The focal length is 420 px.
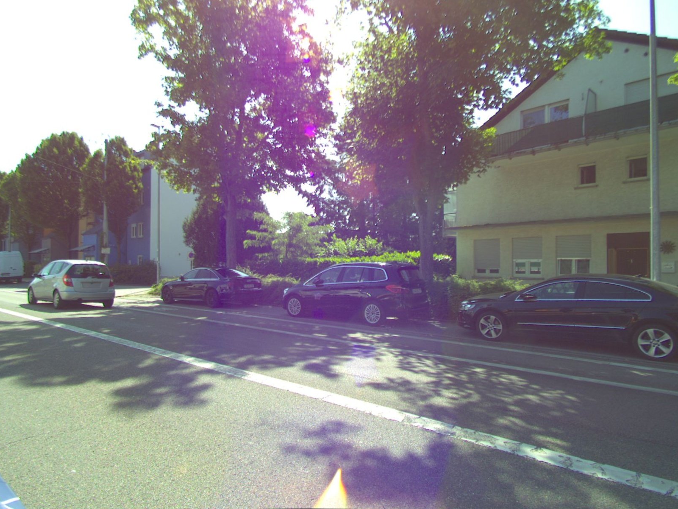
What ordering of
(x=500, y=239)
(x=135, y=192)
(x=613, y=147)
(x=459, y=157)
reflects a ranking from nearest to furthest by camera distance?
1. (x=459, y=157)
2. (x=613, y=147)
3. (x=500, y=239)
4. (x=135, y=192)

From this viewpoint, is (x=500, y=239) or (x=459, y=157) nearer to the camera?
(x=459, y=157)

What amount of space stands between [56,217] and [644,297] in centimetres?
4463

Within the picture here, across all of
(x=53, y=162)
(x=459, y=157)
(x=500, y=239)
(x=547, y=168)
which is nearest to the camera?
(x=459, y=157)

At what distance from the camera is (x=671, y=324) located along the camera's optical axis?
7450 millimetres

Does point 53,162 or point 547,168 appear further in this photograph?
point 53,162

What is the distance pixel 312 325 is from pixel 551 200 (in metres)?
12.4

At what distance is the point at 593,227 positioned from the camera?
17.0 metres

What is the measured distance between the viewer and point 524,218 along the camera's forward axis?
18890mm

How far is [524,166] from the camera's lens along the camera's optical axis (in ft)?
62.0

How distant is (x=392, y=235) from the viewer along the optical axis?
3438cm

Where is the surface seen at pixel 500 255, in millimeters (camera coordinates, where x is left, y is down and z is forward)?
(-7253, 53, 19638)

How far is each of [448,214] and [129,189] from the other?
898 inches

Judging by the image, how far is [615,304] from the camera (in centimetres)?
783

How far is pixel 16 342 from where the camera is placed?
24.3ft

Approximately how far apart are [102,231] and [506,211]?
31.5 meters

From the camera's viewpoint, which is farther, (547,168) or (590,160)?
(547,168)

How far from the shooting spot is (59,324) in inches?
380

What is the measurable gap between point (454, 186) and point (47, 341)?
1081cm

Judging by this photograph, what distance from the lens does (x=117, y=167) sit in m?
30.4

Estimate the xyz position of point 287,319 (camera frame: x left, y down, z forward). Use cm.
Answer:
(156, 188, 1256)

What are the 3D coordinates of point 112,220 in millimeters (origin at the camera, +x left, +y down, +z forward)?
(17699, -2577, 31851)

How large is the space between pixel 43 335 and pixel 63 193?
3554 cm
